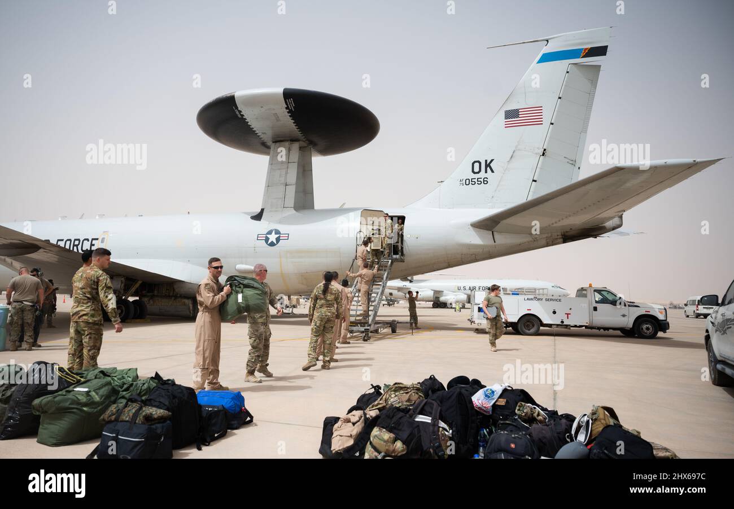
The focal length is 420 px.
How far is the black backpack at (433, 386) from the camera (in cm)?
473.4
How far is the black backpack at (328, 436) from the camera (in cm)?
398.4
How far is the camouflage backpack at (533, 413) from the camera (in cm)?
412.5
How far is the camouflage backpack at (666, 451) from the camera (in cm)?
343.8
